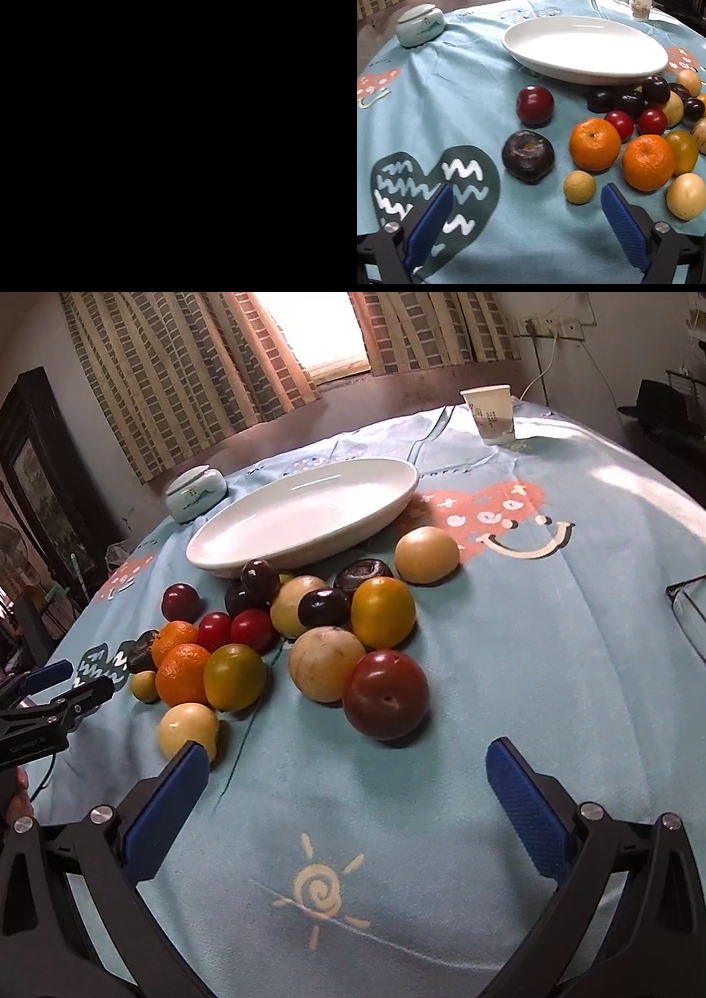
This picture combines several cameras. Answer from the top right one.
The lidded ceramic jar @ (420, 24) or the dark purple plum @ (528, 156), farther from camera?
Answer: The lidded ceramic jar is the more distant one.
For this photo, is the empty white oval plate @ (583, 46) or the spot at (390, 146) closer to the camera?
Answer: Should be the spot at (390, 146).
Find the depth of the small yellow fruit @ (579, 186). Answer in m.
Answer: Roughly 0.145 m.
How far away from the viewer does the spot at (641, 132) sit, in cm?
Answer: It's 18.8 cm away.
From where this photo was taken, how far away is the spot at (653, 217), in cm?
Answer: Estimated at 14.0 cm.
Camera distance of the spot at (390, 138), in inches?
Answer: Somewhere near 8.3 in.
